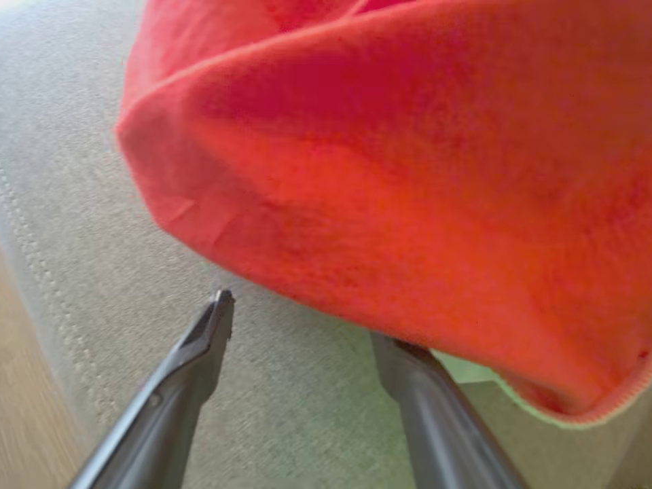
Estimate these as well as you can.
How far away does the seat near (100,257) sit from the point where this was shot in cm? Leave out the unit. 13.1
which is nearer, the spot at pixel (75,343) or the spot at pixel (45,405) spot at pixel (75,343)
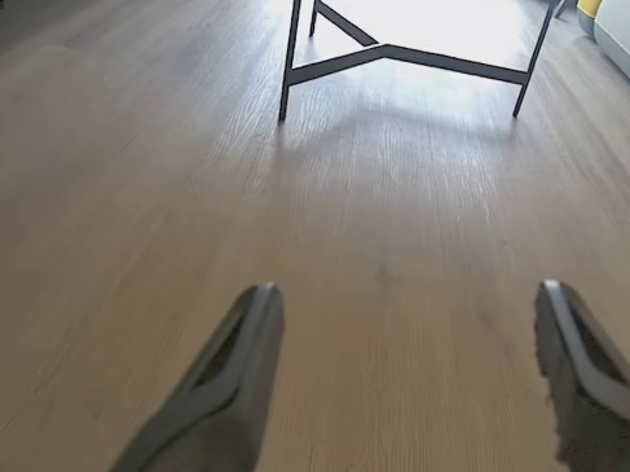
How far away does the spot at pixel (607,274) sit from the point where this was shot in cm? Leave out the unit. 107.9
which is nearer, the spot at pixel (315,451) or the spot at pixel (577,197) spot at pixel (315,451)
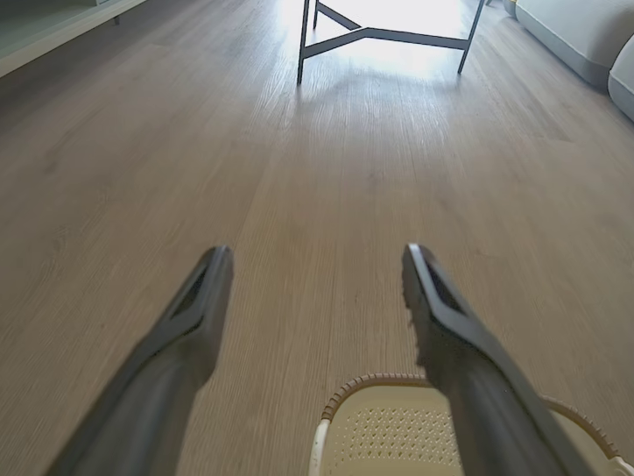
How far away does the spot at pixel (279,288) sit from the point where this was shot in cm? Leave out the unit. 73.2
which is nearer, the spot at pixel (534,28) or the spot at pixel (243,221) spot at pixel (243,221)
